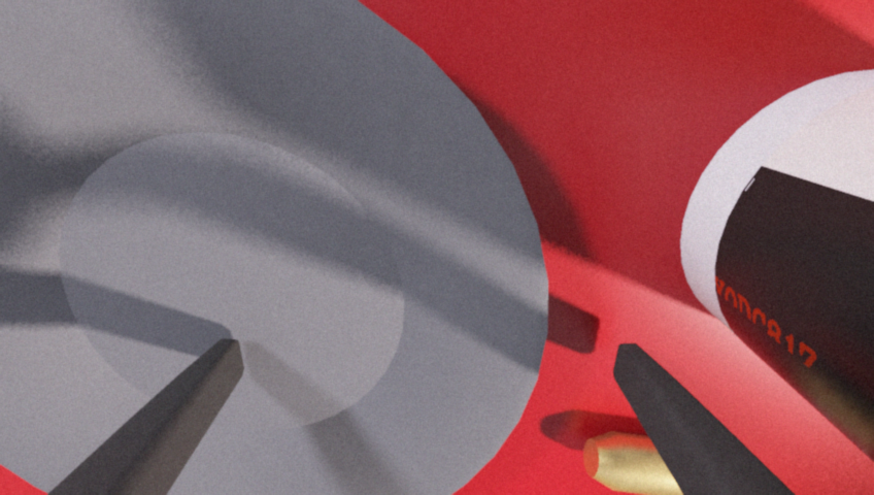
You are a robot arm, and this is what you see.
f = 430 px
The alignment correction needed for the plug @ [628, 464] in the end effector's frame is 2.2 inches to the right and 1.2 inches down.
To line the gripper up with the plate @ [260, 239], it should move 1.6 inches to the left and 1.3 inches up.
The planar move that aligns the end effector with point [590, 491] is 2.1 inches to the right and 2.4 inches down.
The lateral and vertical move bringing the gripper in line with point [732, 131] is 2.8 inches to the right and 2.3 inches up.
The side offset from the fingertips to point [716, 59] works out to 2.5 inches to the right.
